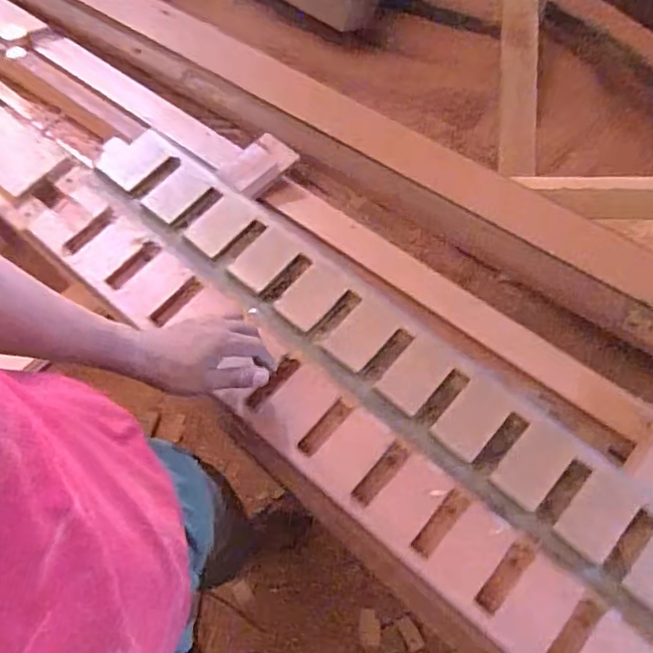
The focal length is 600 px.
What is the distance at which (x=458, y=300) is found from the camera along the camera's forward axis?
0.91 m

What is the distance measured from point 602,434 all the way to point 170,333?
56.8 centimetres

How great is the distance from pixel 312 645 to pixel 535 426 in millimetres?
935

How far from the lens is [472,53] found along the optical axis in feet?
3.70

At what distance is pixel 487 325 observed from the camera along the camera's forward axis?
89.7 cm

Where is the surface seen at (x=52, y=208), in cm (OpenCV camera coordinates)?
(-38.6, -16.5, 85.8)

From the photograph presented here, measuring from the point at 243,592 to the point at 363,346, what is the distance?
36.22 inches

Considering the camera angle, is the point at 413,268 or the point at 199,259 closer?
the point at 199,259

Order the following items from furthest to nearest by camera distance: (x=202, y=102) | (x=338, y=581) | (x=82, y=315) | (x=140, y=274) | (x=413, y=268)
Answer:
(x=338, y=581) → (x=202, y=102) → (x=413, y=268) → (x=140, y=274) → (x=82, y=315)

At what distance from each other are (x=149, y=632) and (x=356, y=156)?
2.677ft

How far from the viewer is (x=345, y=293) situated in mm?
776

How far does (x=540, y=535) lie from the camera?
643 millimetres

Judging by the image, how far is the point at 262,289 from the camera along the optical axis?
78.5 centimetres

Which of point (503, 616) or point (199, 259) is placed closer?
point (503, 616)

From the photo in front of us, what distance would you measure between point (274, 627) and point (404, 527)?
2.927 ft

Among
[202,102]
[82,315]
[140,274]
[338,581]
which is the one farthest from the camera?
[338,581]

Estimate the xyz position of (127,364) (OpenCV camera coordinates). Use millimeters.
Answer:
(-189, 36, 570)

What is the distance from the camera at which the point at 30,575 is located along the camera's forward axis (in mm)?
266

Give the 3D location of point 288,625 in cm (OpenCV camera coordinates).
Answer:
(-8.7, 69.1, 136.3)

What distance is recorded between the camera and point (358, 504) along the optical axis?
65.4cm

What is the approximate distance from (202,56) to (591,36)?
0.74 metres

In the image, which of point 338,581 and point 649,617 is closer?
point 649,617

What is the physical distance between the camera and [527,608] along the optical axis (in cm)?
60.5
